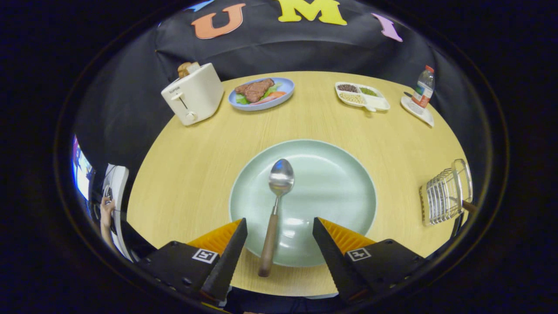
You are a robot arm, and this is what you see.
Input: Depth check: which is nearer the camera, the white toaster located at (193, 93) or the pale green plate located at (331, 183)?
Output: Of the white toaster located at (193, 93) and the pale green plate located at (331, 183), the shallower in depth is the pale green plate.
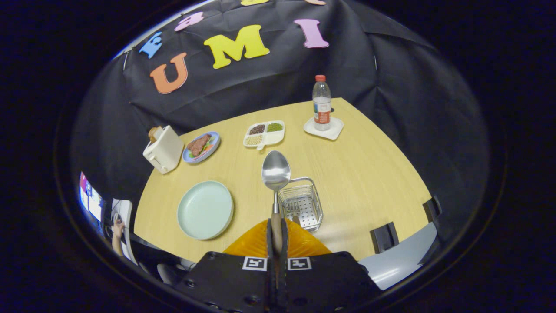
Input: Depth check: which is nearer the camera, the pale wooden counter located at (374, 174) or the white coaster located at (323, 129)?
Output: Of the pale wooden counter located at (374, 174) and the white coaster located at (323, 129), the shallower in depth is the pale wooden counter.
